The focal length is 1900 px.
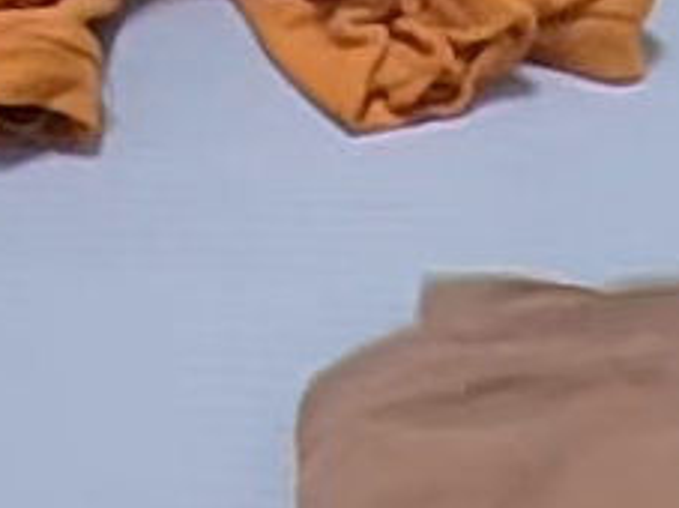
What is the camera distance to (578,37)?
604 mm

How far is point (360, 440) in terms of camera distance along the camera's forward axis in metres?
0.465

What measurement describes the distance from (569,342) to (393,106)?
0.427 ft

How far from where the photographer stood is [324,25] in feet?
2.010

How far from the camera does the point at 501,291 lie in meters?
0.514

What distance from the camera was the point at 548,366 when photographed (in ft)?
1.578

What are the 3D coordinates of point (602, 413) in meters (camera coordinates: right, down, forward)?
(0.062, 0.038, 0.460)

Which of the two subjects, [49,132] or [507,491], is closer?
[507,491]

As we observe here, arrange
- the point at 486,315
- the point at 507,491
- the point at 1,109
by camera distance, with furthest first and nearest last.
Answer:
the point at 1,109
the point at 486,315
the point at 507,491

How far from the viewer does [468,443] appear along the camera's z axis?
0.461 metres

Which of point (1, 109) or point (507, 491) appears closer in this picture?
point (507, 491)

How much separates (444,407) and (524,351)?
0.029 meters

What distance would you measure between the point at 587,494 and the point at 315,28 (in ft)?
0.757

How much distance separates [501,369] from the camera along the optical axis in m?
0.480

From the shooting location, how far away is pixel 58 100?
1.872 ft

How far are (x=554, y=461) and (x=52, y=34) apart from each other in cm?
21.4

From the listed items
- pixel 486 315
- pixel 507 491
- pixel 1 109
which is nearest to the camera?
pixel 507 491

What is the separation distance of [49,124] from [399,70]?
0.360ft

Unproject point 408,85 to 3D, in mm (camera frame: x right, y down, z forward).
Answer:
(21, -52, 591)

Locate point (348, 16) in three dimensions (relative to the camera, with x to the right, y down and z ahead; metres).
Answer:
(0.003, -0.075, 0.603)

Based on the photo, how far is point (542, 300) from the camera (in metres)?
0.507
